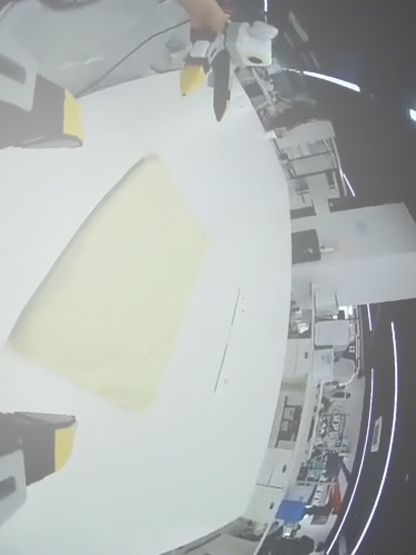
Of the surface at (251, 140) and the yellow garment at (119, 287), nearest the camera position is the yellow garment at (119, 287).
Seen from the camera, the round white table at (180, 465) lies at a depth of 349 mm.
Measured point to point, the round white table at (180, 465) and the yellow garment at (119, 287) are 365 mm apart.
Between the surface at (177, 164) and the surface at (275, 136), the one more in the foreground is the surface at (177, 164).
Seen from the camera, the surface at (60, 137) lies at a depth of 69 mm.
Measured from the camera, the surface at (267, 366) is 821 mm away.
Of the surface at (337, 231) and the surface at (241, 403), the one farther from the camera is the surface at (337, 231).
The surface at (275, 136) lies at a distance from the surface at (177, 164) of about 1478 mm.
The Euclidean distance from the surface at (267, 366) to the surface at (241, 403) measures 254 mm.
